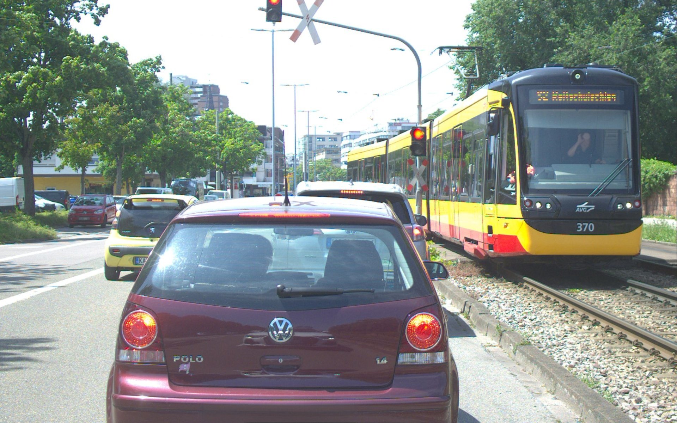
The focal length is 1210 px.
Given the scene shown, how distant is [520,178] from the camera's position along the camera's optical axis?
66.8 ft

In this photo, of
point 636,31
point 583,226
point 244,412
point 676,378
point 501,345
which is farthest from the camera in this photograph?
point 636,31

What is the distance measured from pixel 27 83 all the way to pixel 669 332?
1682 inches

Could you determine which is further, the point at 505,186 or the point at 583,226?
the point at 505,186

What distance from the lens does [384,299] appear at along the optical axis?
5.29 metres

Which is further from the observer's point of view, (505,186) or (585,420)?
(505,186)

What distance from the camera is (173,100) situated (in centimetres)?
7317

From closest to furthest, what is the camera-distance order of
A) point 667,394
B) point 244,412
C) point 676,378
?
point 244,412
point 667,394
point 676,378

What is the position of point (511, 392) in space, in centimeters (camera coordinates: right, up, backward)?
(137, -144, -943)

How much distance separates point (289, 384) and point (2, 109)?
37.7m

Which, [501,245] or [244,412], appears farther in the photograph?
[501,245]

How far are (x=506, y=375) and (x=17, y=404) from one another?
13.5 ft

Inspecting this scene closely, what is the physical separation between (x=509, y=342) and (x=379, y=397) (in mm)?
7248

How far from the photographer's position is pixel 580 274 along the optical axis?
22.0m

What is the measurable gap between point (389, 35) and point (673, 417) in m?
22.6

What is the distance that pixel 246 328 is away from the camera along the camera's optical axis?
5.18 metres

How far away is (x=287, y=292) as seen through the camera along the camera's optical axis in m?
5.58

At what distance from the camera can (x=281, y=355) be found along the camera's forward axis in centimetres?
519

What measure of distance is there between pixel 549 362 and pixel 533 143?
11822 mm

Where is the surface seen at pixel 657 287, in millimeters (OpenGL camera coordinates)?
(5201, -1289, -19546)

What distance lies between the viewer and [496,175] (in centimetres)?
2137

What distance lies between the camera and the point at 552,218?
766 inches

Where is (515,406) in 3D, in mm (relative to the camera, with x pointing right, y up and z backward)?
(1288, -1424, -8680)
